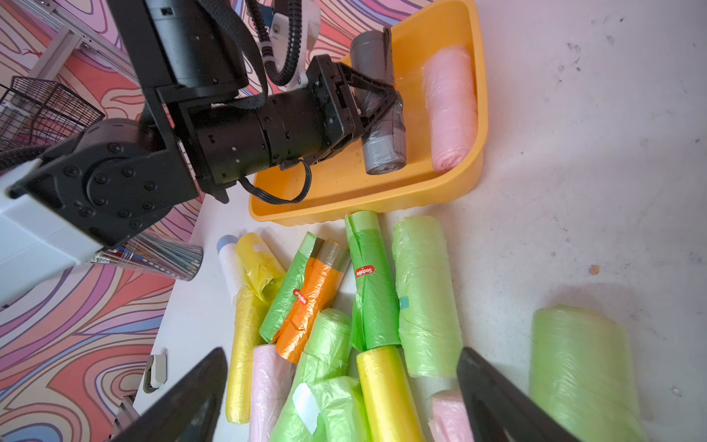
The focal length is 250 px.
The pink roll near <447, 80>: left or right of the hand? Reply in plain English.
To line up with the pink roll near <447, 80>, the gripper must shift right.

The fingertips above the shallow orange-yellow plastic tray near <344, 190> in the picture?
No.

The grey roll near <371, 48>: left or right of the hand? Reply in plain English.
To line up with the grey roll near <371, 48>, the gripper must shift right.

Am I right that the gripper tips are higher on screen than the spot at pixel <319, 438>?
Yes.

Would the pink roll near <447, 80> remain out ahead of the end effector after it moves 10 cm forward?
Yes

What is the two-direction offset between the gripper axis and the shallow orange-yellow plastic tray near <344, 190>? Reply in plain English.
In the gripper's own frame, pointing the fingers straight at the shallow orange-yellow plastic tray near <344, 190> calls for a shift of 0.2 cm to the right and 4.8 cm down.

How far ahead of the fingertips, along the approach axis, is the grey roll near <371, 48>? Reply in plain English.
The axial distance from the jaws to the grey roll near <371, 48> is 27.5 cm.

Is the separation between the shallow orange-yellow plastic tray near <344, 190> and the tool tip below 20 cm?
No

